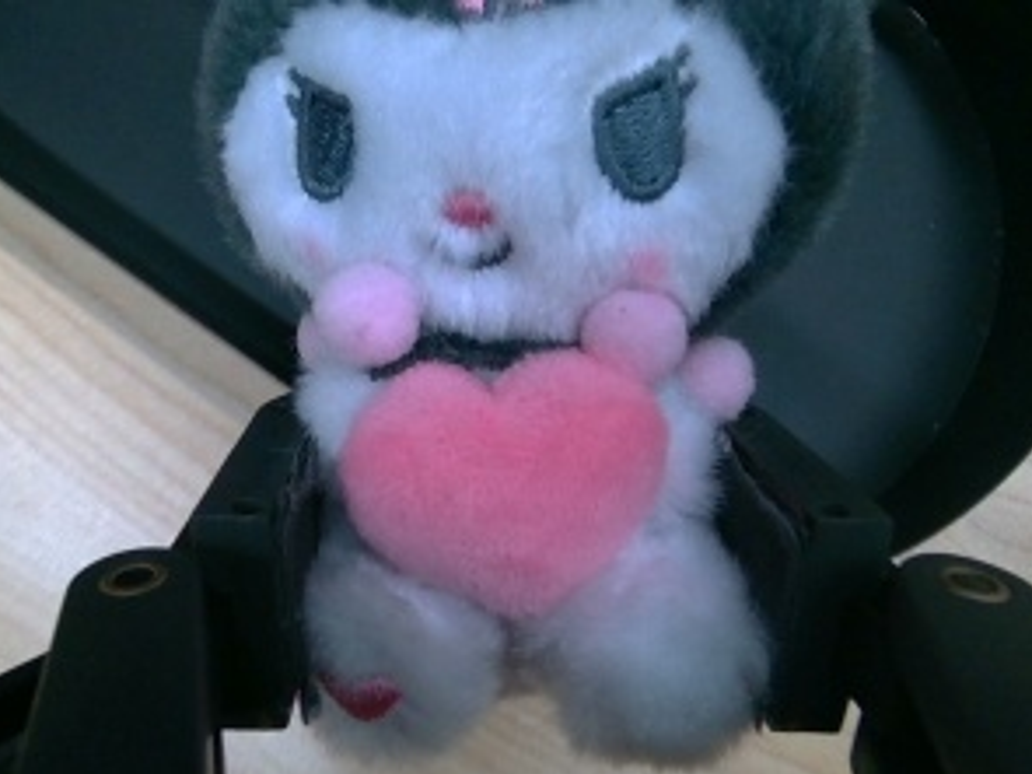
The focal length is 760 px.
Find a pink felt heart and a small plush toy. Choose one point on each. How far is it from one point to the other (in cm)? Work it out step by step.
Pink felt heart: at (502, 471), depth ≈ 5.9 cm
Small plush toy: at (519, 173), depth ≈ 5.7 cm
Difference in the image plane ≈ 2.3 cm
Depth difference = 5.9 - 5.7 = 0.2 cm
Distance = √(difference in the image plane² + depth difference²) = √(2.3² + 0.2²) = 2.3 cm
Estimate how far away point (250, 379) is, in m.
0.170
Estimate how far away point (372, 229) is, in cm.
6.2
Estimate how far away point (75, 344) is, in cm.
17.1
